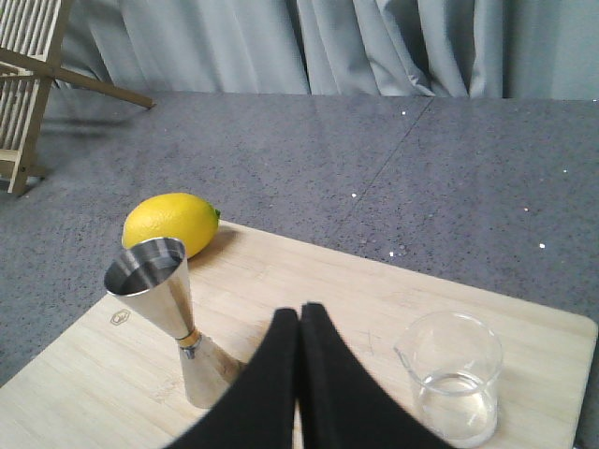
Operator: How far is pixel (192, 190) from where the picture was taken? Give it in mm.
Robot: 581 mm
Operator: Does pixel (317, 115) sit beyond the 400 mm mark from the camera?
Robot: yes
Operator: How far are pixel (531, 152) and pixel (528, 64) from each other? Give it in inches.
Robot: 5.9 in
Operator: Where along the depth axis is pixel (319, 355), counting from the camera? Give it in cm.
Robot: 8.8 cm
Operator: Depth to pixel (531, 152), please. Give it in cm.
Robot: 47.9 cm
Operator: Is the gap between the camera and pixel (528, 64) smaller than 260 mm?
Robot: no
